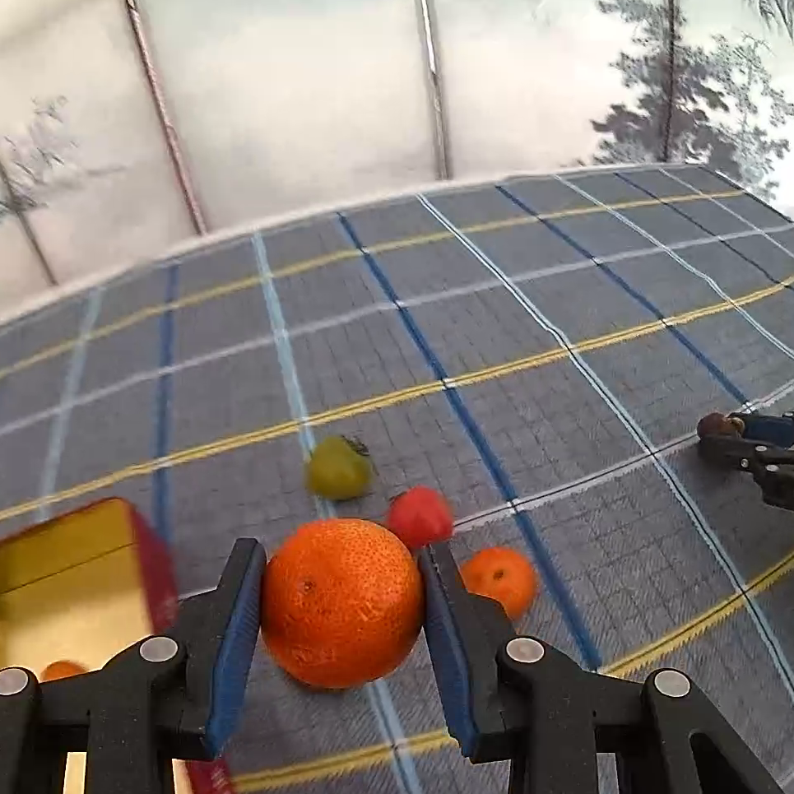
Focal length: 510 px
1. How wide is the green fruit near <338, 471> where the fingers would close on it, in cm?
3.7
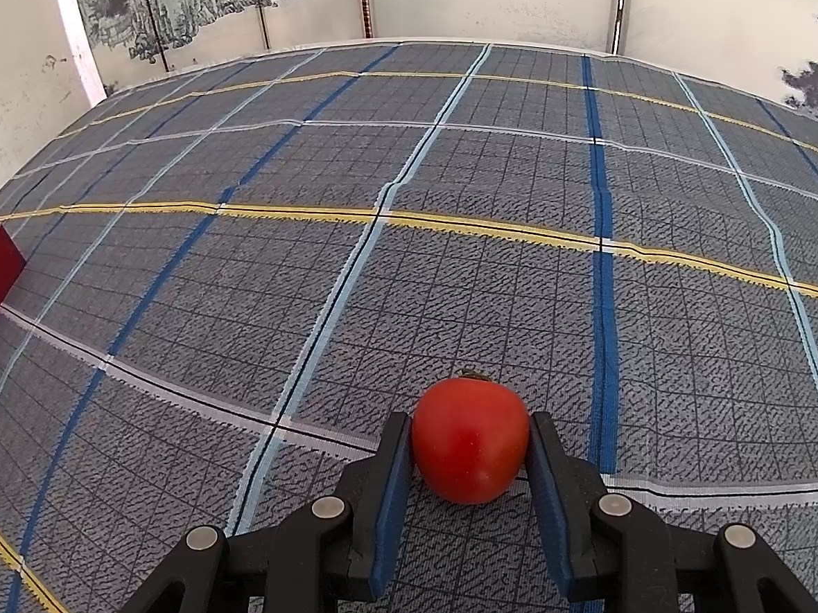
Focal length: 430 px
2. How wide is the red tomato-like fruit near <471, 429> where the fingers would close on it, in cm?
3.0
